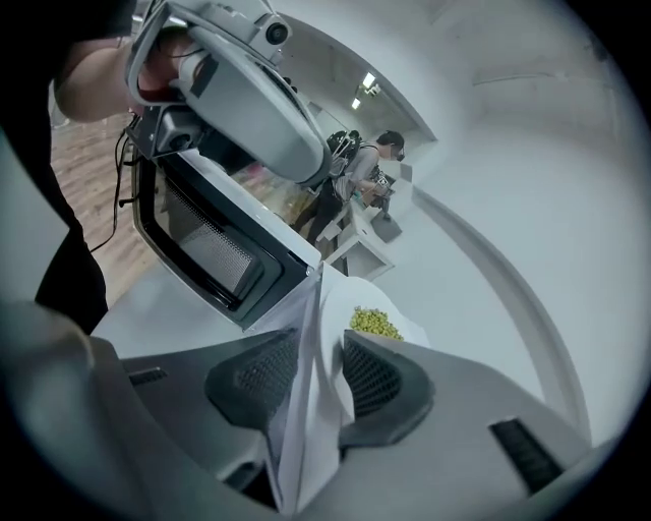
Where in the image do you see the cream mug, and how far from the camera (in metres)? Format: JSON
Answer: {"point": null, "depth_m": null}
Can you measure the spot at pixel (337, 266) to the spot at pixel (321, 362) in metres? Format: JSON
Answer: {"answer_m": 1.995}
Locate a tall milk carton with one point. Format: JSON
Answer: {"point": null}
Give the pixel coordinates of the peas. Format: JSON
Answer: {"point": [371, 324]}
